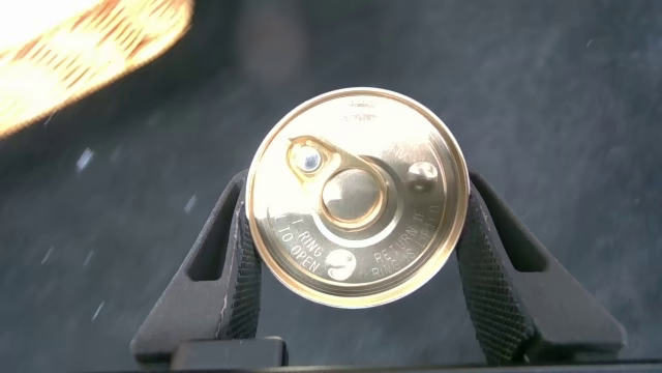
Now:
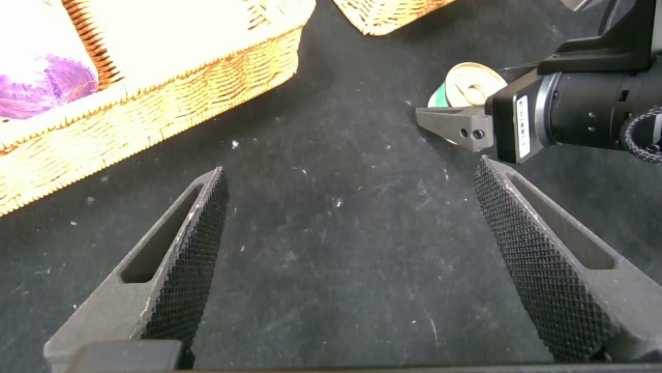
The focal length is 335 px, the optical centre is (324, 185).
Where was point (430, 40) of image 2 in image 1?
out of view
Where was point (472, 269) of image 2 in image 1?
[399, 339]
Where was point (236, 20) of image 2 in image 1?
out of view
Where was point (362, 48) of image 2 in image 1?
out of view
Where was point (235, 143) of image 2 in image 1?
[81, 161]
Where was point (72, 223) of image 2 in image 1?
out of view
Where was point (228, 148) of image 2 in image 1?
[70, 170]
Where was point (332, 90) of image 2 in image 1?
[245, 68]
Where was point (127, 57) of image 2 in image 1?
out of view
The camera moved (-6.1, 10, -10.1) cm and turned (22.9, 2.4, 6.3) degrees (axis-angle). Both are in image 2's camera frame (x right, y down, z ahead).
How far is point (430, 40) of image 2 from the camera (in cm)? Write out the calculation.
Match in image 1: out of view, so can't triangulate
Depth by eye ≈ 34.1 cm
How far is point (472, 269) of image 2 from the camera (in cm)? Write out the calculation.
Match in image 1: (399, 339)
Lens distortion: small
Without the rotation = (399, 339) rotated by (-22.9, -2.4, -6.3) degrees = (437, 534)
Shift in y = 534 - 269 = 265 px
Pixels from centre = 534 - 185 = 349 px
Depth = (focal length · move down - pixels from centre · move ahead) / shift = (335 · 10 - 349 · (-10.1)) / 265 = (3350 - (-3524.9)) / 265 = 6874.9 / 265 = 25.9 cm
